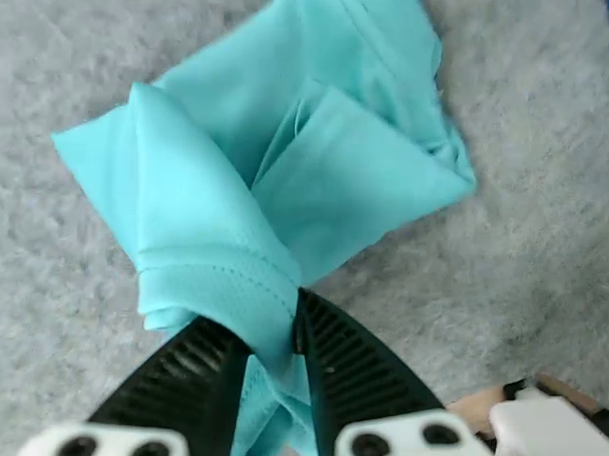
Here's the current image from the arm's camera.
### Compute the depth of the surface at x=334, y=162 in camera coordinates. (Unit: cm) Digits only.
21.0

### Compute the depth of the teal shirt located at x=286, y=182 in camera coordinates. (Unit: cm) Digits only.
21.1

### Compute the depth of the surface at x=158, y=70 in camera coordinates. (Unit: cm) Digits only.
22.6

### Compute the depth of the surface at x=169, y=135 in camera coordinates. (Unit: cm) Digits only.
15.2

